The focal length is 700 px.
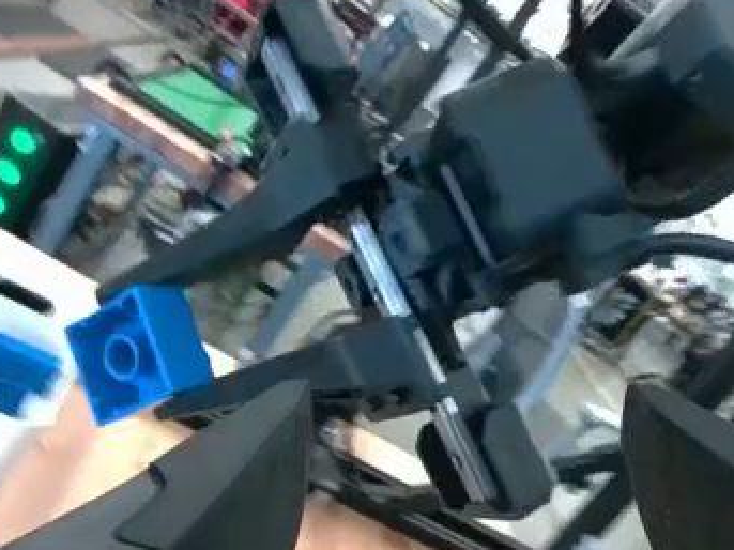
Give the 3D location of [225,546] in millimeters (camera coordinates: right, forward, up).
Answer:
(-14, 70, -27)

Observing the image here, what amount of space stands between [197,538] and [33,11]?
18.508 feet

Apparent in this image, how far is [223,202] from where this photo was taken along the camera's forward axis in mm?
1722

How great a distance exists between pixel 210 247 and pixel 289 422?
157 millimetres

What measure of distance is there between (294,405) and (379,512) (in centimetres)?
72.5

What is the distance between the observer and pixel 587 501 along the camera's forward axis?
802 mm

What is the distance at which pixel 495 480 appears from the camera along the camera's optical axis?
0.24 meters

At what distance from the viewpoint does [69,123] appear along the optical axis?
2403 mm

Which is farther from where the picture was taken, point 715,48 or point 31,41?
point 31,41

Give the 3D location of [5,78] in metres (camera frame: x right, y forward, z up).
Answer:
(-1.973, 3.964, 1.075)

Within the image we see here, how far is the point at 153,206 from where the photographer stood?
9.485 ft

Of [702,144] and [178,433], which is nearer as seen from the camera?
[702,144]

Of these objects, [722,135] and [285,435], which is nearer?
[285,435]

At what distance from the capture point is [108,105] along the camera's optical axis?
164.6 cm

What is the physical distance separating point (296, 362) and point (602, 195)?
4.43 inches

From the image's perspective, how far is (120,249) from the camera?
269.6 cm

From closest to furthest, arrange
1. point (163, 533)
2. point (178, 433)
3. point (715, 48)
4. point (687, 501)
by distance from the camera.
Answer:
point (163, 533) < point (687, 501) < point (715, 48) < point (178, 433)

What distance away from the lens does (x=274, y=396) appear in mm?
102

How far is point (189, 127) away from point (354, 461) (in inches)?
49.20

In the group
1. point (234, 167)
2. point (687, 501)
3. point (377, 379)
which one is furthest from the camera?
point (234, 167)

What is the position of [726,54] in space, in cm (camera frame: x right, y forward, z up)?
(10.2, 19.0, 6.2)

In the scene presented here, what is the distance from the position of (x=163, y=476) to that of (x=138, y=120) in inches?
67.10

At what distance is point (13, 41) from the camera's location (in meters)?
4.48
